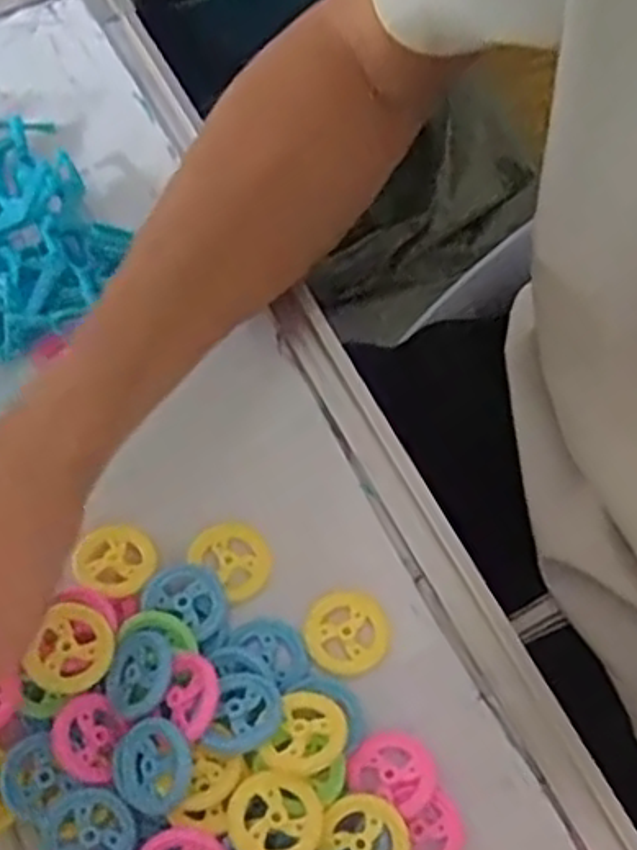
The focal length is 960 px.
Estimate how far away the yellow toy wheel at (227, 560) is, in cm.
35.1
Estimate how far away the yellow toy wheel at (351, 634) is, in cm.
33.9
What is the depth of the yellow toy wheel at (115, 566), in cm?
34.5
